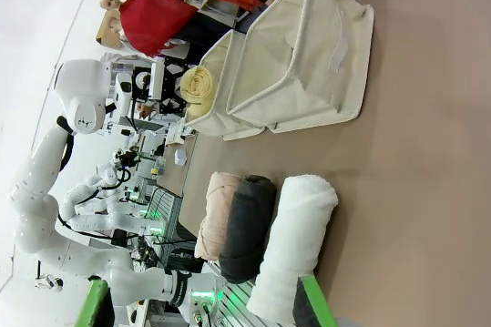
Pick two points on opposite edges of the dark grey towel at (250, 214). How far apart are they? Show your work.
Physical size ≈ 20.6 cm
Opposite edges: (235, 282), (259, 176)
Apparent size = √((259 - 235)² + (282 - 176)²) = 109 px
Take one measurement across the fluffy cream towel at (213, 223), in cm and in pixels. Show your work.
Physical size ≈ 21.0 cm
Opposite edges: (204, 259), (227, 173)
Apparent size = √((227 - 204)² + (259 - 173)²) = 89 px
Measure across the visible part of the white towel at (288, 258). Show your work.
Physical size ≈ 21.0 cm
Opposite edges: (268, 319), (316, 176)
Apparent size = √((316 - 268)² + (319 - 176)²) = 151 px
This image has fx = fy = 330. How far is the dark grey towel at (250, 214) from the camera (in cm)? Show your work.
Depth = focal length × physical size / apparent size = 330 × 20.6 / 109 = 62.4 cm
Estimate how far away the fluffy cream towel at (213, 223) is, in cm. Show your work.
Depth = focal length × physical size / apparent size = 330 × 21.0 / 89 = 77.9 cm
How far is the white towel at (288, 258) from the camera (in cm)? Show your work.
Depth = focal length × physical size / apparent size = 330 × 21.0 / 151 = 45.9 cm
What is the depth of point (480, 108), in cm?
25.7
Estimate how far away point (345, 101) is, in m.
0.46
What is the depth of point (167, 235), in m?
2.15
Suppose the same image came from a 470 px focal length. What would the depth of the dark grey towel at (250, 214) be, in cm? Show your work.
Depth = focal length × physical size / apparent size = 470 × 20.6 / 109 = 88.8 cm
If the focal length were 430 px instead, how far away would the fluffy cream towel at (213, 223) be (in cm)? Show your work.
Depth = focal length × physical size / apparent size = 430 × 21.0 / 89 = 101.5 cm
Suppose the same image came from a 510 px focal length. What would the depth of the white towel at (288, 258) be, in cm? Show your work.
Depth = focal length × physical size / apparent size = 510 × 21.0 / 151 = 70.9 cm
